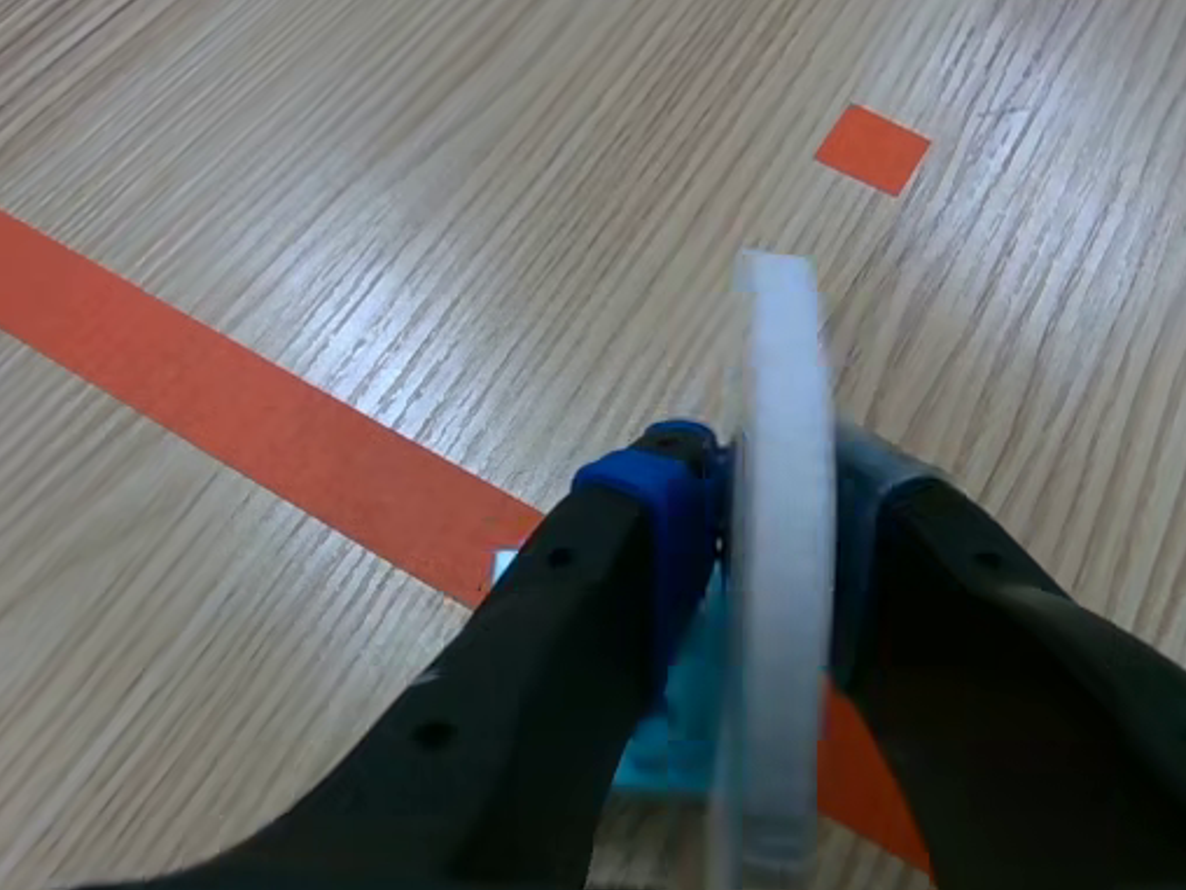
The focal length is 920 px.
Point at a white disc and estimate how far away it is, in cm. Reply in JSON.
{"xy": [764, 807], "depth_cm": 10.6}
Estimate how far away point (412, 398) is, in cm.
16.4
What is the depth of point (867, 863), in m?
0.132
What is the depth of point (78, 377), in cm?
16.4
